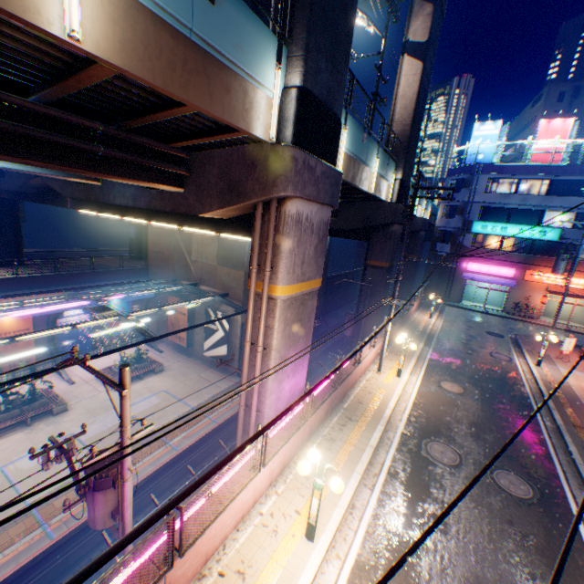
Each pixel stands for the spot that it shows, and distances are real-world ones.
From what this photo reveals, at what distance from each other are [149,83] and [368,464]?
11.5m

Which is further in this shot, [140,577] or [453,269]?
[453,269]

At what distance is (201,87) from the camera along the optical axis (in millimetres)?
6227

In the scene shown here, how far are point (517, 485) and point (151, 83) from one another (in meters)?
14.7

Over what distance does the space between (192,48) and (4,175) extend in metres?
20.4

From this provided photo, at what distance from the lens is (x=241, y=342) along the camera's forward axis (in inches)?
952

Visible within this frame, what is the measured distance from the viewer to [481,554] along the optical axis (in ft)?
23.7

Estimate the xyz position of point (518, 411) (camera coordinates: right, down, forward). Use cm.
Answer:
(1071, 563, 1380)

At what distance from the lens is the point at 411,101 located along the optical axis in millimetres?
19047

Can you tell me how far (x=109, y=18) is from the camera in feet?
15.1

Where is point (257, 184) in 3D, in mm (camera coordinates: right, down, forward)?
(-1020, -3196, 8703)

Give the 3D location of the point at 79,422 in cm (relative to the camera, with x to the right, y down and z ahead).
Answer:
(-1285, 788, 1769)

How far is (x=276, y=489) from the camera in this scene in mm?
8031

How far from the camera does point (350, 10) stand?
9.41 meters

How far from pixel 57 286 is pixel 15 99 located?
818 inches

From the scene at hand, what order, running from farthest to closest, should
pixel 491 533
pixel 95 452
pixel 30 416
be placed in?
pixel 30 416 → pixel 491 533 → pixel 95 452

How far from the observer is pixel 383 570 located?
21.7 ft

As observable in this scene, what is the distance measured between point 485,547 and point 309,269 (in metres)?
9.11

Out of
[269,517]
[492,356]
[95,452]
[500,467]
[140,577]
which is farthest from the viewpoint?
[492,356]

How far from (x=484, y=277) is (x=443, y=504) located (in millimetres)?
31632

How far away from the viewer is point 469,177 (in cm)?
3297

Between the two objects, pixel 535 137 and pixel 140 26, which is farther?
pixel 535 137

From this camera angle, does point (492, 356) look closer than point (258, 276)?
No
